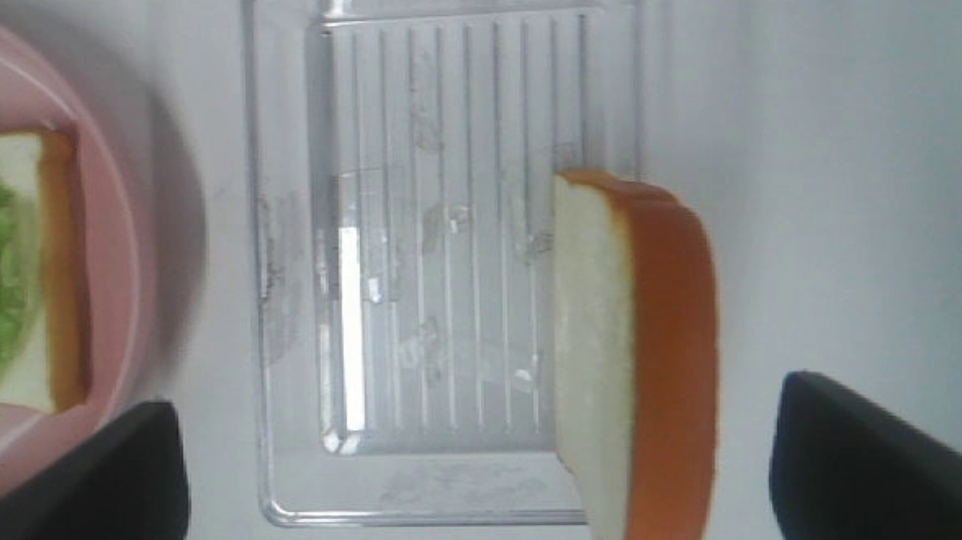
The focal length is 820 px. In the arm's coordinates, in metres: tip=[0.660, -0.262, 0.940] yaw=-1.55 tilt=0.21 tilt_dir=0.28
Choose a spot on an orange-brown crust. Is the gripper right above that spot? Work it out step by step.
Orange-brown crust: at (676, 303)
Spot straight below the gripper: (479, 230)
Error right in the picture ≈ 0.046 m
Error up in the picture ≈ 0.005 m, ignoring height (the point only appears below the landing spot because of the viewpoint)
Picture right, in the arm's axes = (cos(yaw), sin(yaw)) = (cos(-1.55), sin(-1.55)) = (0.021, -1.000)
Picture up, in the arm's axes = (-sin(yaw), cos(yaw)) = (1.000, 0.021)
Move = error right · picture right + error up · picture up = 0.046 · (0.021, -1.000) + 0.005 · (1.000, 0.021) = (0.006, -0.046) m
New position = tip + move = (0.660, -0.262) + (0.006, -0.046) = (0.666, -0.308) m
Length of the move = √(0.006² + (-0.046)²) = 0.046 m
Lined up (within 0.02 m)? 0.046 ≥ 0.02, so no
